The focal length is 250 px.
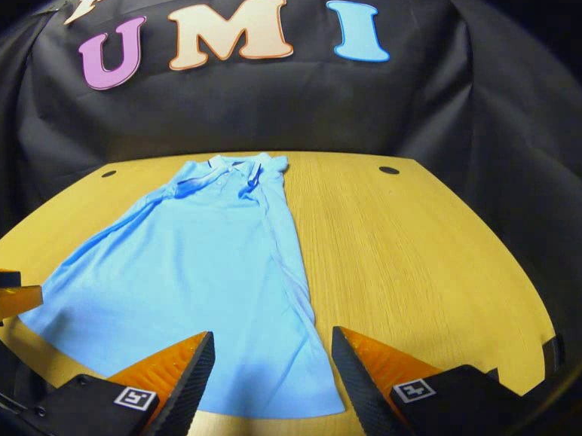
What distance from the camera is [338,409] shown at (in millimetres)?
131

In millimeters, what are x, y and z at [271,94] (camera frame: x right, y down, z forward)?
(-48, -396, 594)

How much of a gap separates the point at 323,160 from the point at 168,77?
0.53 metres

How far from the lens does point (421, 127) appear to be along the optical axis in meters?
0.67

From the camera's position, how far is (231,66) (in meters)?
0.53

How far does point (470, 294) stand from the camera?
0.23 m

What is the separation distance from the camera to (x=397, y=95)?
59.6 cm

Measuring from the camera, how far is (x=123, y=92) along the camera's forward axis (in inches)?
19.65

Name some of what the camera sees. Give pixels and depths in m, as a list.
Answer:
- black cloth wall [238,105]: 0.609 m
- table [427,256]: 0.297 m

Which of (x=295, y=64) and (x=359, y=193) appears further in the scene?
(x=295, y=64)

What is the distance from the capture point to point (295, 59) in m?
0.53

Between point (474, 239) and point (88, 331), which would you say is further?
point (474, 239)

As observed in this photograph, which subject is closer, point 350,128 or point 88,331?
point 88,331

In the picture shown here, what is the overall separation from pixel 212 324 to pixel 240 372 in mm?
64

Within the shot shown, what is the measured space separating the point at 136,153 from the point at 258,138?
410 millimetres

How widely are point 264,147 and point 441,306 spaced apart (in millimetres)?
646

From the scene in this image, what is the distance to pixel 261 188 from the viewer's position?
43.6cm

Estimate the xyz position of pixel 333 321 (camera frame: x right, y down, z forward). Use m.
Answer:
(0.044, 0.115, 0.217)
